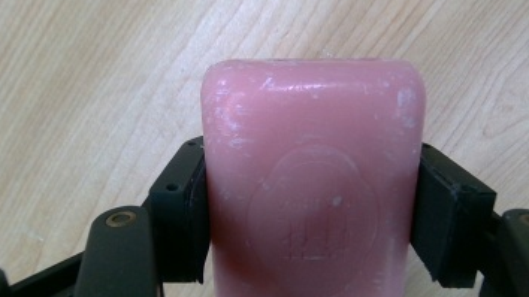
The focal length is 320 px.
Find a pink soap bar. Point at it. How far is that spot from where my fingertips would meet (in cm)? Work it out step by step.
Where the fingertips would meet: pixel (301, 173), depth ≈ 11.2 cm
Pink soap bar: pixel (313, 121), depth ≈ 7.2 cm
Ahead = object depth − fingertip depth = 7.2 − 11.2 = -4.0 cm
Right of the fingertips ≈ -0.1 cm
Down from the fingertips ≈ -1.4 cm
Total distance = √(ahead² + right² + down²) = √((-4.0)² + (-0.1)² + (-1.4)²) = 4.2 cm
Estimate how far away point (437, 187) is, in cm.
7.5
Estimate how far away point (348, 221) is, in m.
0.077
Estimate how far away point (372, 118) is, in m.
0.072
